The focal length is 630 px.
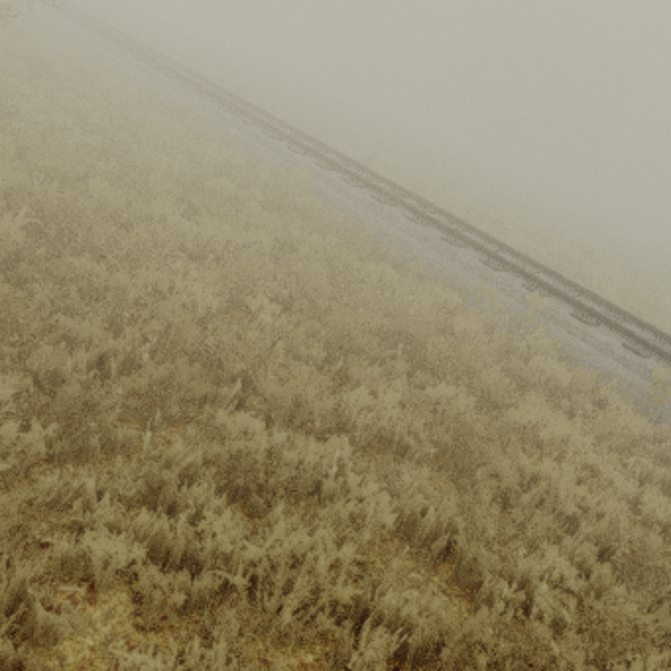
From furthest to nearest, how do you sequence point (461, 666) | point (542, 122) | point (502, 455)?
1. point (542, 122)
2. point (502, 455)
3. point (461, 666)

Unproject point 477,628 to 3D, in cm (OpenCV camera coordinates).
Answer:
(86, 169, 390)

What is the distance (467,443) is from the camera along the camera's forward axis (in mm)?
6179

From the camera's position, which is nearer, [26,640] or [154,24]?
[26,640]

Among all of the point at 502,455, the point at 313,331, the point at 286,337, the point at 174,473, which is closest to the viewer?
the point at 174,473

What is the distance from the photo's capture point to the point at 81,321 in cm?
579

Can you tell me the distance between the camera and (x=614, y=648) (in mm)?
4477

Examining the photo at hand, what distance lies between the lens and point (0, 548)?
363 centimetres

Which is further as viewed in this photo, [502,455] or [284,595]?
[502,455]

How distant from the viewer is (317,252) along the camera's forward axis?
10.1 m

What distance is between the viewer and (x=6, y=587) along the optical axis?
142 inches

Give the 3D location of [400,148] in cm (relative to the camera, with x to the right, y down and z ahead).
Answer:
(330, -943, 3044)

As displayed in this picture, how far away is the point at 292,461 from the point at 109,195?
4927 millimetres

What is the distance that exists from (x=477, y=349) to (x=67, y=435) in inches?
215

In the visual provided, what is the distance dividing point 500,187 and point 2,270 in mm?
31355

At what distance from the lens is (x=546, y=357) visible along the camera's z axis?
954 centimetres

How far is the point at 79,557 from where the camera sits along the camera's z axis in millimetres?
3941

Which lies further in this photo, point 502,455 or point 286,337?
point 286,337

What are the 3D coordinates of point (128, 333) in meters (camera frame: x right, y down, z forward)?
(-1.70, -0.06, 5.62)
